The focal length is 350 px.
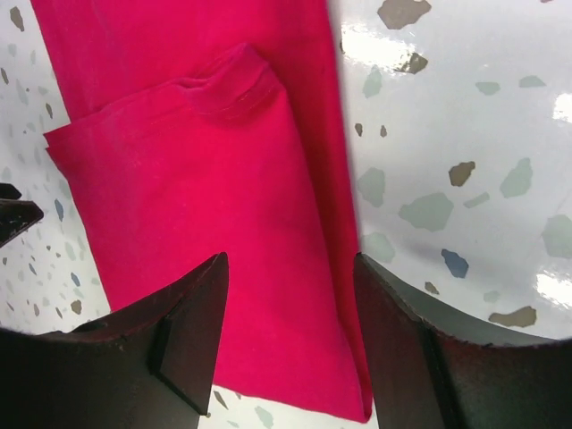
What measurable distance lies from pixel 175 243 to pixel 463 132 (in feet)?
0.602

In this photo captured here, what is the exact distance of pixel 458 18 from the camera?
5.34 inches

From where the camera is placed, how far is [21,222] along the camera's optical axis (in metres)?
0.218

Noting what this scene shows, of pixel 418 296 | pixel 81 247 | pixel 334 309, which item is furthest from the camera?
pixel 81 247

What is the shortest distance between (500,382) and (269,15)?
16.5cm

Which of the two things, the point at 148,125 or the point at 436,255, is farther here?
the point at 148,125

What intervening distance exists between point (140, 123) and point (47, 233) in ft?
0.719

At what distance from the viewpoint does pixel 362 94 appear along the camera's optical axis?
16.2 centimetres

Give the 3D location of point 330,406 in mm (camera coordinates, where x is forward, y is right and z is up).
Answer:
(205, 22, -109)

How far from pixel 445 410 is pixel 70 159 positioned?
0.295m

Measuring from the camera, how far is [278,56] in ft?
0.539

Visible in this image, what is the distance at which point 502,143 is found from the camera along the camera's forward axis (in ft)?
0.462

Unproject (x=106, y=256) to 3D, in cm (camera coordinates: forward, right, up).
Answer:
(28.4, -15.2, -2.9)

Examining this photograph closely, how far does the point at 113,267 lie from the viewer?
0.928 ft

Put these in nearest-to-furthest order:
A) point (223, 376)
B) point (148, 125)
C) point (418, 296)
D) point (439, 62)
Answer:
point (418, 296), point (439, 62), point (148, 125), point (223, 376)

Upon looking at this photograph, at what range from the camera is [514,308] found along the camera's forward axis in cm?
15.7

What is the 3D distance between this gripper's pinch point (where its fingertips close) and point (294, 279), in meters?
0.049

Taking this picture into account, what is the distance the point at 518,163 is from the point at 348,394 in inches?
5.81

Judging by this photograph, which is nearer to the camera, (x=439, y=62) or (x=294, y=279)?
(x=439, y=62)

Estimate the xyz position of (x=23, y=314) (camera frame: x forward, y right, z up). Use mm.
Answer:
(444, -345, -120)

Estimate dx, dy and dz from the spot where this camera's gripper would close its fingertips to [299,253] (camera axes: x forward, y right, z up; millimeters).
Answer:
(41, 5, 0)

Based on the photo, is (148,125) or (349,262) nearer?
(349,262)

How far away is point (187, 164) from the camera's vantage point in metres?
0.208

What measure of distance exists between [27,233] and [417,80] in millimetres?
414

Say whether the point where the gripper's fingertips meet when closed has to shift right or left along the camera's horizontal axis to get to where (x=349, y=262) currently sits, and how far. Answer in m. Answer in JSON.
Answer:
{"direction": "right", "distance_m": 0.031}

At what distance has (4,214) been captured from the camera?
0.212 metres

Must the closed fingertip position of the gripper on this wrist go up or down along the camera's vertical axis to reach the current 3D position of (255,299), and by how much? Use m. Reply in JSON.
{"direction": "down", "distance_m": 0.030}
